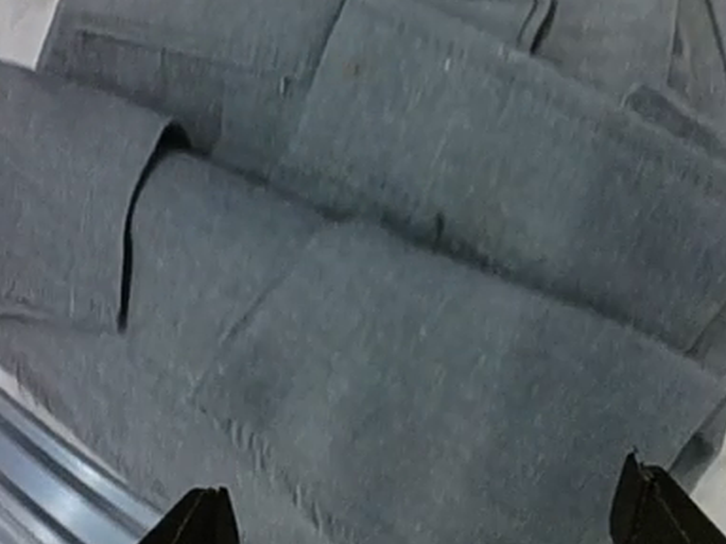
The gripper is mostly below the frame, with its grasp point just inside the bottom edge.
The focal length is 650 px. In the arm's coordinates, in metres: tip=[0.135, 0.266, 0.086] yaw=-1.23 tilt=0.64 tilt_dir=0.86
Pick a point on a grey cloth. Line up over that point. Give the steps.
Grey cloth: pixel (500, 10)
Where the gripper would land: (468, 455)
Offset right in the picture ≈ 0.006 m
Offset up in the picture ≈ 0.101 m
Picture right, in the arm's axes = (cos(yaw), sin(yaw)) = (cos(-1.23), sin(-1.23)) = (0.334, -0.942)
Picture up, in the arm's axes = (-sin(yaw), cos(yaw)) = (0.942, 0.334)
Move = offset right · picture right + offset up · picture up = 0.006 · (0.334, -0.942) + 0.101 · (0.942, 0.334) = (0.097, 0.028) m
Goal = tip + move = (0.135, 0.266) + (0.097, 0.028) = (0.232, 0.294) m
Distance to move = √(0.097² + 0.028²) = 0.101 m
Lined up already (within 0.02 m)? 0.101 ≥ 0.02, so no
